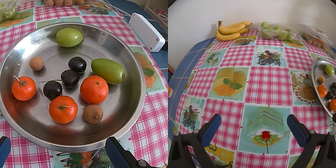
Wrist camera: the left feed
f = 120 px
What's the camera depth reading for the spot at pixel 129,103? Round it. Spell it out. Seven inches.
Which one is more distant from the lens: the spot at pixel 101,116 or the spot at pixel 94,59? The spot at pixel 94,59.
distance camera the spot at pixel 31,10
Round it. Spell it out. Thirteen inches.
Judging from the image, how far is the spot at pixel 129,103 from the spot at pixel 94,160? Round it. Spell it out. Four inches.
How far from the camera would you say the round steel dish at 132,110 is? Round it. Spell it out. Six inches.
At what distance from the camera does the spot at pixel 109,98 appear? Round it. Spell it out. Seven inches.
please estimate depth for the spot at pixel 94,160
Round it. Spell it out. Six inches.
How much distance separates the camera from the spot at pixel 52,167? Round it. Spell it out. Five inches.
